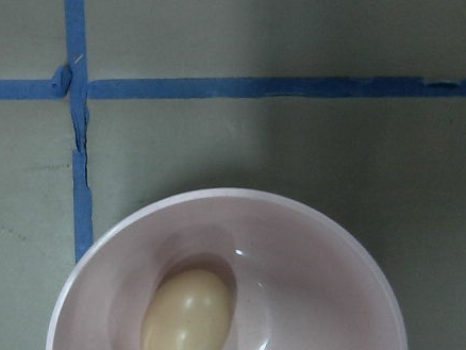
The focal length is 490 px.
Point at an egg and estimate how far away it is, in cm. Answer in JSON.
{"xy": [188, 314], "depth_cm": 24.3}
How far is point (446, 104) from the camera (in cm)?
25.2
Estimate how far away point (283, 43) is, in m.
0.248
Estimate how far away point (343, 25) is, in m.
0.246
